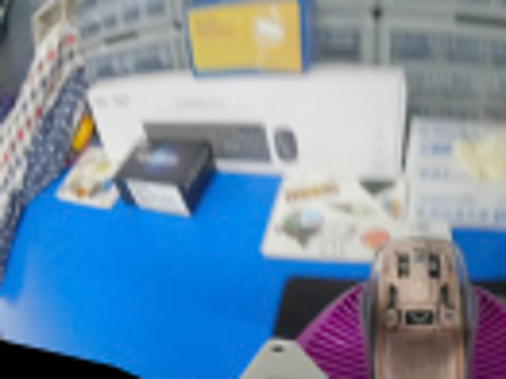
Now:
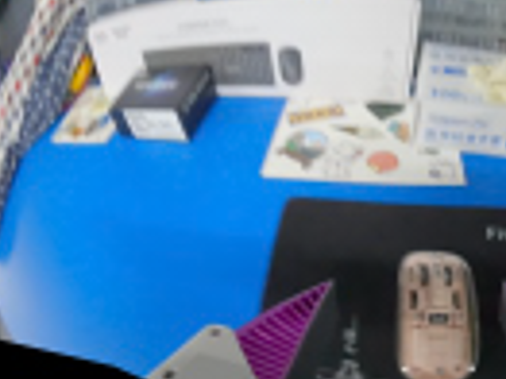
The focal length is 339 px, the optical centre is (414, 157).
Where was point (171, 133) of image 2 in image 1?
[174, 207]
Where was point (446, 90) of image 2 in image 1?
[434, 170]
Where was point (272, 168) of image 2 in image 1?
[271, 245]
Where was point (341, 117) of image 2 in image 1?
[336, 195]
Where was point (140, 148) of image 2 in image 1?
[144, 217]
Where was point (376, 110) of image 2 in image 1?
[369, 187]
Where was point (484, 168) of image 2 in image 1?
[473, 241]
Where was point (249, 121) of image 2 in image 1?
[247, 197]
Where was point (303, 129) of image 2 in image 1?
[299, 207]
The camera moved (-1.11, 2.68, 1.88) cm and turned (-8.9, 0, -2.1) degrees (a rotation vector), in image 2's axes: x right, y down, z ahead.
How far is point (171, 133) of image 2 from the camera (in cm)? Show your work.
Same point in image 1: (174, 207)
Lens distortion: too large to triangulate
Depth by eye ≈ 33.3 cm
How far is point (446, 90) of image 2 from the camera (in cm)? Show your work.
Same point in image 1: (434, 170)
Lens distortion: small
With the camera's turn undone = (434, 170) rotated by (8.9, 0, 2.1) degrees = (435, 118)
Disparity in y = 118 - 90 = 28 px
Pixels from centre = 118 - 157 = -39 px
Depth = (focal length × move down - pixels from centre × move ahead) / disparity = (339 × 2.68 - (-39) × 1.88) / 28 = (908.52 - (-73.32)) / 28 = 981.84 / 28 = 35.1 cm
